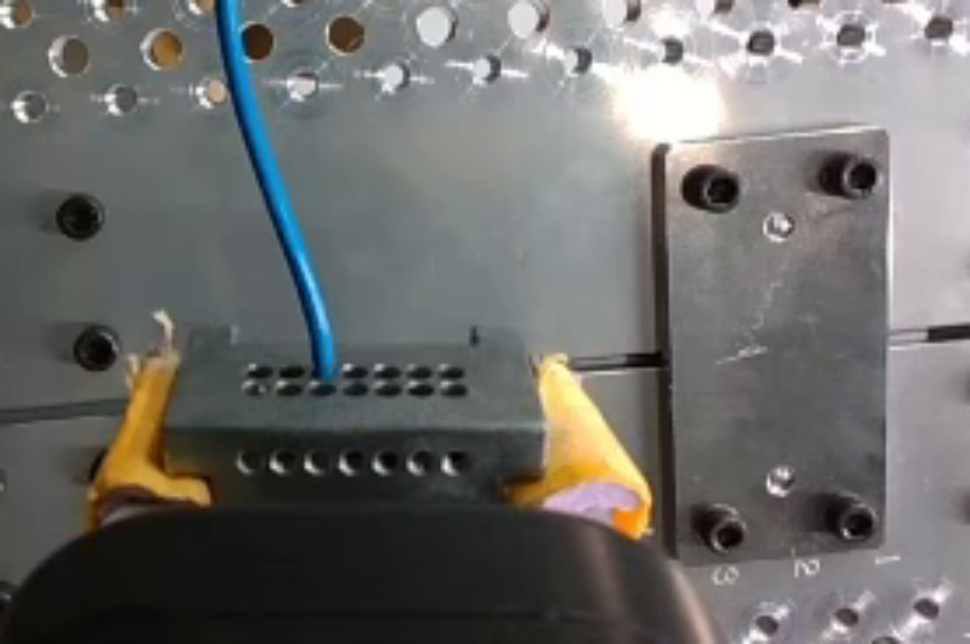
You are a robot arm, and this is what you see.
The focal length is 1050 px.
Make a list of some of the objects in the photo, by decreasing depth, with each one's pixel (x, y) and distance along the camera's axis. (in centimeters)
- black socket head screw: [849, 519], 24.8 cm
- black socket head screw: [719, 526], 24.6 cm
- black socket head screw: [96, 348], 24.0 cm
- black metal plate: [775, 306], 23.9 cm
- black socket head screw: [78, 218], 23.4 cm
- black socket head screw: [856, 176], 23.3 cm
- black socket head screw: [709, 187], 23.2 cm

